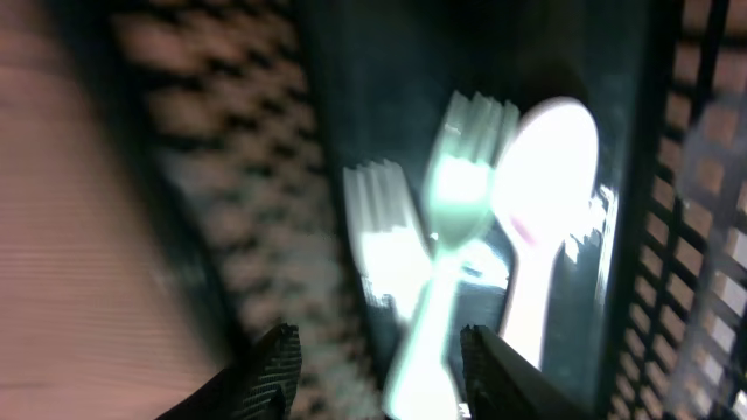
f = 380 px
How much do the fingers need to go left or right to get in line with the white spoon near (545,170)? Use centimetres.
Right: 6.0 centimetres.

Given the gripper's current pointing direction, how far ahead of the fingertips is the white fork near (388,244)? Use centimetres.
6.8 centimetres.

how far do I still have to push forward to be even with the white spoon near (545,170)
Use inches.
2.2 inches.

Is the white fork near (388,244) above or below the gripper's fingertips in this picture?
Above.

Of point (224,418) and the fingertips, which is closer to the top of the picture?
The fingertips.

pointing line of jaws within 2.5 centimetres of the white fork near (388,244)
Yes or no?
Yes.

